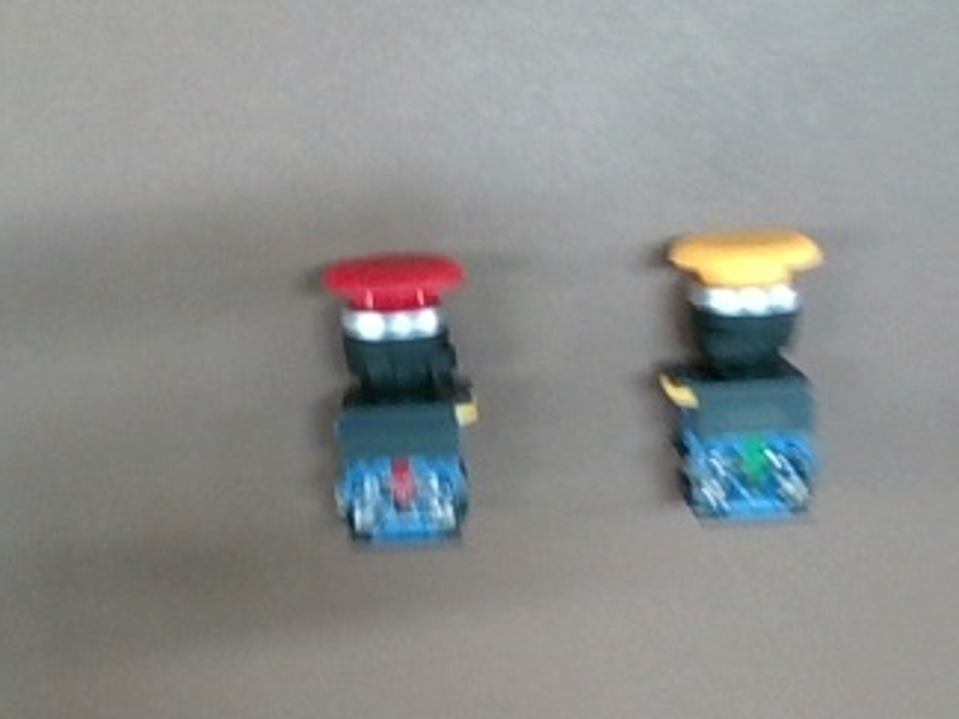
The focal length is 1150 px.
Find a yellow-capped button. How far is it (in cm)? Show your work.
Location: (729, 255)
Edges: (670, 257), (821, 257)
Apparent size = 821 − 670 = 151 px
Real size ≈ 3.9 cm
Depth = focal length × real size / apparent size = 1150 × 3.9 / 151 = 29.7 cm
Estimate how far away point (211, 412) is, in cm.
34.0
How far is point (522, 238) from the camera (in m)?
0.328
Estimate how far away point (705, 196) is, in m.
0.326
